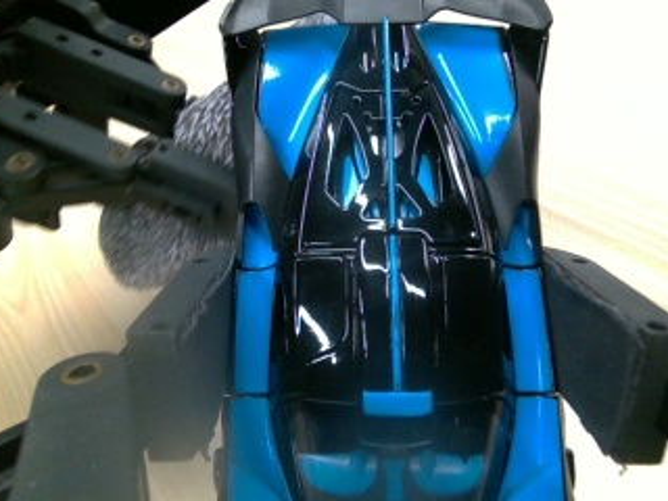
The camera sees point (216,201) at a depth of 132mm.
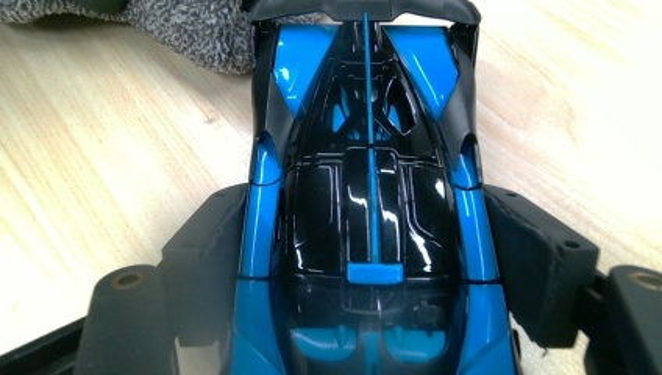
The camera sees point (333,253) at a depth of 74mm.
